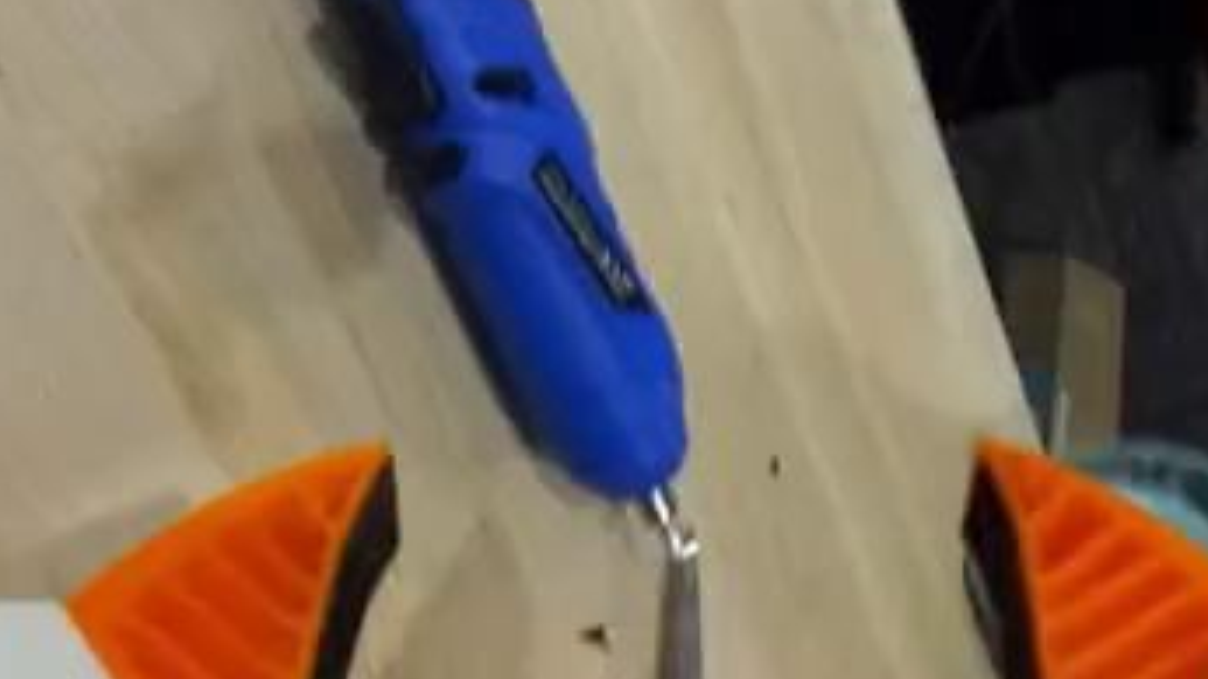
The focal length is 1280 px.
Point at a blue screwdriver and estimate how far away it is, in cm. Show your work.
Position in the image: (505, 162)
Endpoints: (393, 180), (572, 100)
Size in pixels = √((572 − 393)² + (180 − 100)²) = 196 px
Physical size ≈ 3.0 cm
Depth = focal length × physical size ÷ size in pixels = 1280 × 3.0 ÷ 196 = 19.6 cm
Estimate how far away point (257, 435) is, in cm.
19.2
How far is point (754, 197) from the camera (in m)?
0.239
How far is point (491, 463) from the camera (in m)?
0.221
